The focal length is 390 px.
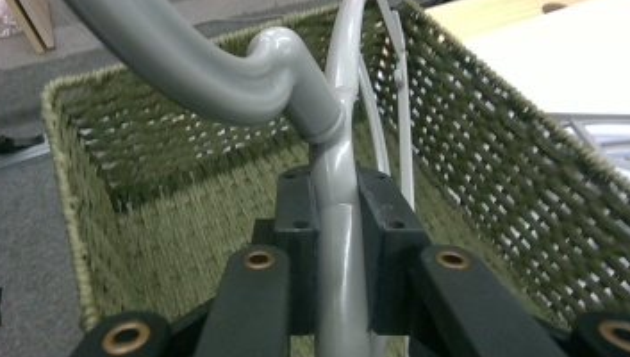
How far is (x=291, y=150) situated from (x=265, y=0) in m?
1.501

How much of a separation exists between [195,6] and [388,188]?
173.9 centimetres

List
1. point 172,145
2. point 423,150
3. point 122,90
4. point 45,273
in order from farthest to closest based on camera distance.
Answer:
point 45,273 > point 423,150 > point 172,145 > point 122,90

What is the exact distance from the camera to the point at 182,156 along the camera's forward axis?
12.18 inches

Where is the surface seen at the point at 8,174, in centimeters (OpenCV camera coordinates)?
(-81.4, -1.2, 98.5)

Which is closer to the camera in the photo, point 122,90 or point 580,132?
point 122,90

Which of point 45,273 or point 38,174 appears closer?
point 45,273

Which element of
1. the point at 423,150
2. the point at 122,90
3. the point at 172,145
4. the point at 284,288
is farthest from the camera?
the point at 423,150

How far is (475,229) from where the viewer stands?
1.006ft

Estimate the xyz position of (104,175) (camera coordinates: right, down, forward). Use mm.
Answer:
(-154, -2, 276)

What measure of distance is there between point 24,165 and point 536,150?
47.25 inches

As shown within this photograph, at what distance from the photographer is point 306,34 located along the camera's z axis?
283 mm

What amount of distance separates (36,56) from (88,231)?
5.081 feet

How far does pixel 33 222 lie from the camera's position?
909 mm

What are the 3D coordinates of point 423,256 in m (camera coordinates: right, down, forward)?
(0.020, 0.014, 0.073)

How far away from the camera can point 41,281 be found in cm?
82.4

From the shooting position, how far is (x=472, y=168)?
0.291 m

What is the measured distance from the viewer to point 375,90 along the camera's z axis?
14.02 inches

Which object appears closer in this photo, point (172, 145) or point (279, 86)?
point (279, 86)

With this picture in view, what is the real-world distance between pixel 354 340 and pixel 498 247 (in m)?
0.254

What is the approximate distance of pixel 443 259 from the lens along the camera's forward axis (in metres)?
0.074

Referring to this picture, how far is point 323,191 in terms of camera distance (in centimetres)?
9.3

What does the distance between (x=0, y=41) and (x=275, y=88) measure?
1.814 m
